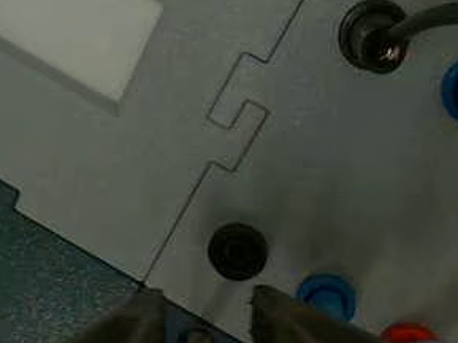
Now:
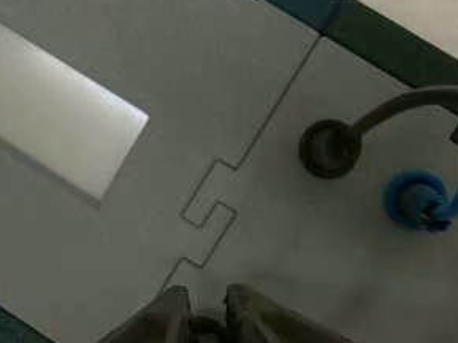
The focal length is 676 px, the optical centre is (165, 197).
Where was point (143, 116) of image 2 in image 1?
[157, 7]
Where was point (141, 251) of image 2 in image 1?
[167, 157]
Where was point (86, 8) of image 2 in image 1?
out of view
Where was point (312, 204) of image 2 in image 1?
[356, 98]
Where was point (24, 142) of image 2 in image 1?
[28, 43]
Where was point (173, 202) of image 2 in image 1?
[197, 103]
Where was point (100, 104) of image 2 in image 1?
out of view
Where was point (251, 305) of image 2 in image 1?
on the gripper
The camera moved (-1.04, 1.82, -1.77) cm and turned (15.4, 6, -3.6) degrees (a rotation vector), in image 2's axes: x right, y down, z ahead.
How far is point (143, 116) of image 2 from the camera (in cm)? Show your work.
Same point in image 1: (157, 7)
Lens distortion: small
Corrected for the turn = (157, 7) rotated by (-15.4, -6, 3.6) degrees = (93, 191)
Parallax in y = 191 - 116 = 75 px
Pixels from centre = 191 - 197 = -6 px
Depth = (focal length * move down - pixels from centre * move ahead) / parallax = (676 * 1.82 - (-6) * (-1.77)) / 75 = (1230.32 - 10.62) / 75 = 1219.7 / 75 = 16.3 cm
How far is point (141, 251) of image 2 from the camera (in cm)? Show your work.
Same point in image 1: (167, 157)
Lens distortion: small
Corrected for the turn = (167, 157) rotated by (-15.4, -6, 3.6) degrees = (92, 339)
Parallax in y = 339 - 251 = 88 px
Pixels from centre = 339 - 197 = 142 px
Depth = (focal length * move down - pixels from centre * move ahead) / parallax = (676 * 1.82 - 142 * (-1.77)) / 88 = (1230.32 - (-251.34)) / 88 = 1481.66 / 88 = 16.8 cm
